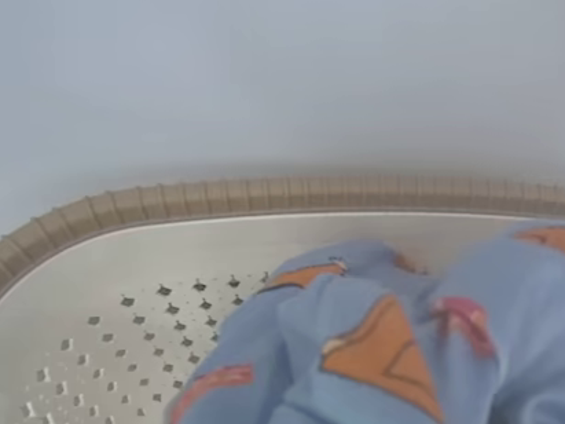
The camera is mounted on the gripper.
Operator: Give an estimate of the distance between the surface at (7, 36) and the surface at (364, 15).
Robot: about 3.0 inches
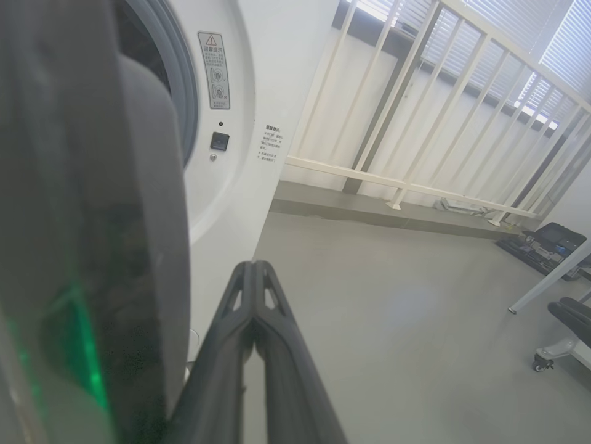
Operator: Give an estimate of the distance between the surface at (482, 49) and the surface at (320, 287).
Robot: about 50.1 inches
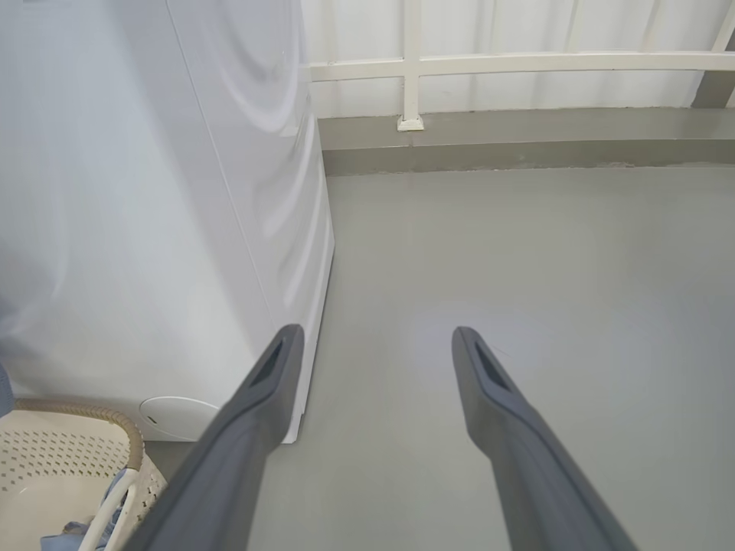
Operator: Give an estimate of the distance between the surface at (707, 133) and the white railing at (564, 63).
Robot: about 16.0 inches
